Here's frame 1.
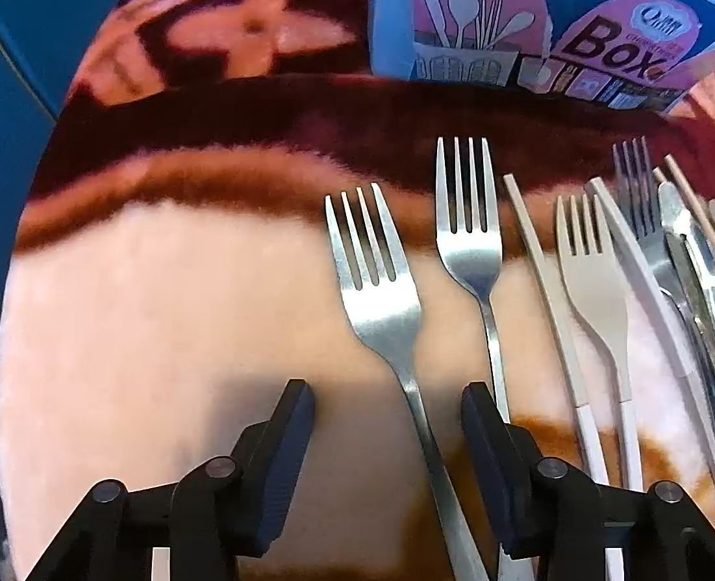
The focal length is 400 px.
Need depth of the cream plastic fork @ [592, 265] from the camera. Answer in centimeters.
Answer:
~13.2 centimetres
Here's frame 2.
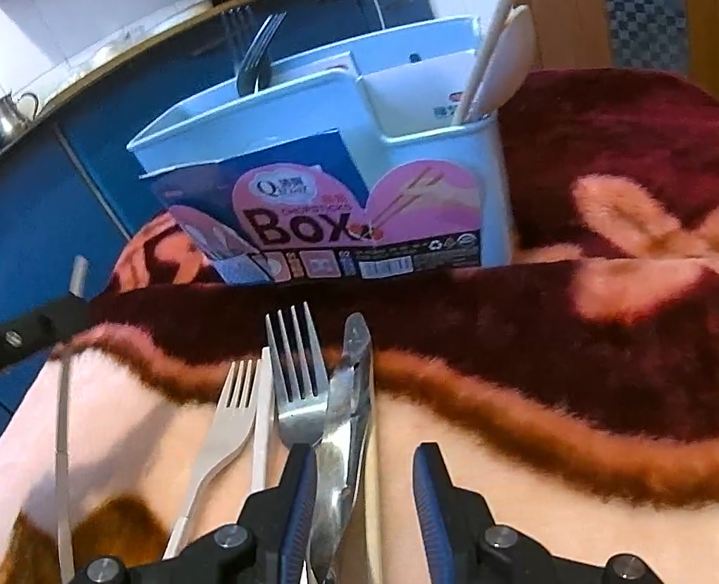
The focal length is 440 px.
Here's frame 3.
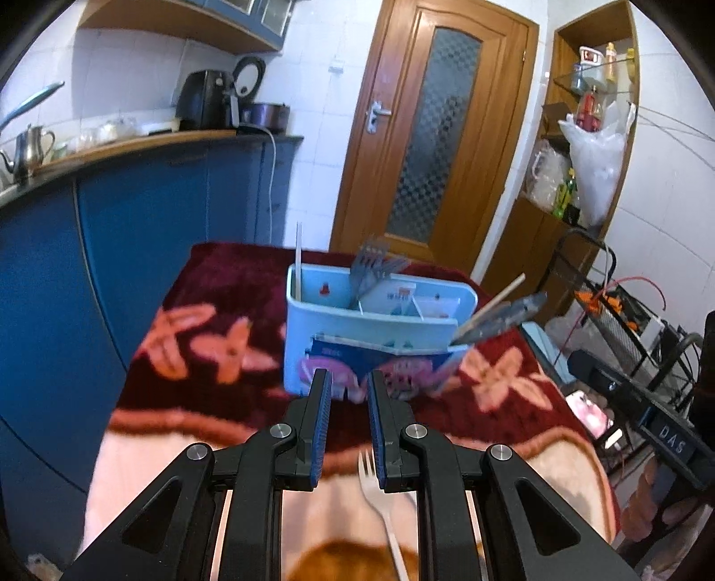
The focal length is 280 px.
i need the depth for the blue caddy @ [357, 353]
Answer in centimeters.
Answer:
~21.1 centimetres
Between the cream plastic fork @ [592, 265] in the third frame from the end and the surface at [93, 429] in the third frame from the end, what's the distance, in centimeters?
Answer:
~19.6 centimetres
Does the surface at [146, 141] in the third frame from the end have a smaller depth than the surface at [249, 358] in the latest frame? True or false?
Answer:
true
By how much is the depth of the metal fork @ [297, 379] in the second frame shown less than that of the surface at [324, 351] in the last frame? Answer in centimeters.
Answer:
3.0 centimetres
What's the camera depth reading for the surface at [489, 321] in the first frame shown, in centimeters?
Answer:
~12.7 centimetres
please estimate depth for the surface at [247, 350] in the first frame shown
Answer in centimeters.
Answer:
~12.6 centimetres
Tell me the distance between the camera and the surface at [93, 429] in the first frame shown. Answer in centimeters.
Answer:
~11.7 centimetres
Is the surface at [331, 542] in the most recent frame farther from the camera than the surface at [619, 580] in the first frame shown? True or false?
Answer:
true
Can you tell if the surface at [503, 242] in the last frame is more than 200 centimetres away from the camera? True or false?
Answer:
false
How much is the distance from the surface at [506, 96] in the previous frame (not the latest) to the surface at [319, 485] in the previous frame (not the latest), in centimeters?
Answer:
~16.1 centimetres
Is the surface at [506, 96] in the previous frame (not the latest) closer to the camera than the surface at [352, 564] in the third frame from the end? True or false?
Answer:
false
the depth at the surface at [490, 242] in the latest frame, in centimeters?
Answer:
~142.0 centimetres
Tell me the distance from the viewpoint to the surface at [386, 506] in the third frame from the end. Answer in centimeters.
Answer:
~11.1 centimetres
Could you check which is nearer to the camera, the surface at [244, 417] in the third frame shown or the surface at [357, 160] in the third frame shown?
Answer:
the surface at [244, 417] in the third frame shown
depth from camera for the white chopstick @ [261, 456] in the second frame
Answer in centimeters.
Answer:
~15.8 centimetres
